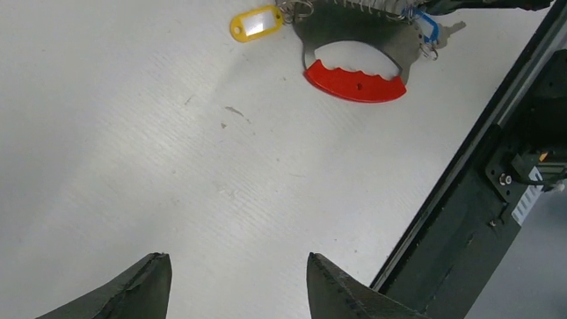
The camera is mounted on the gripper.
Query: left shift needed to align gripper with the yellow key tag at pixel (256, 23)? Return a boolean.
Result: false
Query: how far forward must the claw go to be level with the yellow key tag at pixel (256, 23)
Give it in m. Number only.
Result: 0.260
